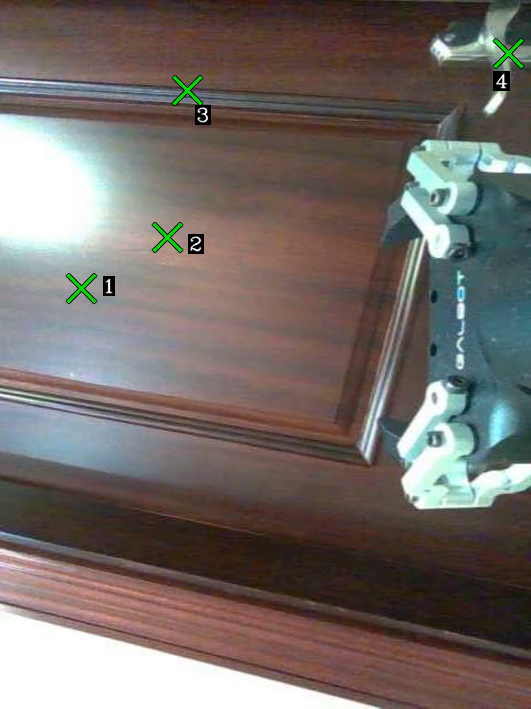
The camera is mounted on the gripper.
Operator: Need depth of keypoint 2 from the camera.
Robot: 44.5cm.
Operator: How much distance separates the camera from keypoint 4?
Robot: 36.5cm.
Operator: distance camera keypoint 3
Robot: 43.2cm.
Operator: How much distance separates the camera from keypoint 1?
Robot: 46.4cm.
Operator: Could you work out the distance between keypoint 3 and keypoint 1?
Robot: 26.1cm.
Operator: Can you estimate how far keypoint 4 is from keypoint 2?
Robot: 33.4cm.
